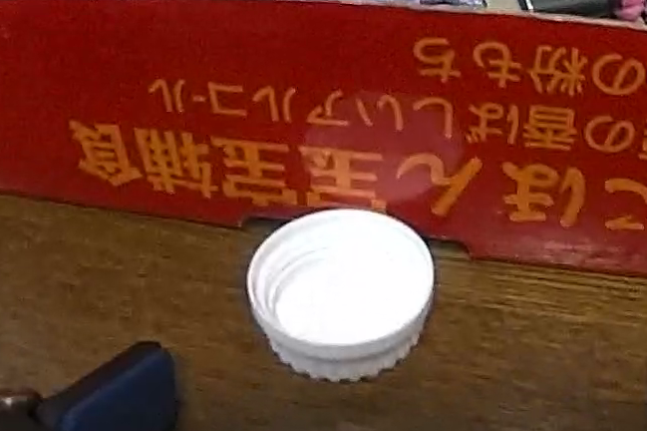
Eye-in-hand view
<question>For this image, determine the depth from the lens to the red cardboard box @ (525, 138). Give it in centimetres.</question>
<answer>Its depth is about 15.5 cm.</answer>
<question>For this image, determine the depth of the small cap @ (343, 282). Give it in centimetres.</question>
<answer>Its depth is about 16.0 cm.</answer>
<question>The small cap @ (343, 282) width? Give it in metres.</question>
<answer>It measures about 0.040 m.</answer>
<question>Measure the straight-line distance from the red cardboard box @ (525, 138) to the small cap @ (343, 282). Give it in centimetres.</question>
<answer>Estimated: 5.0 cm.</answer>
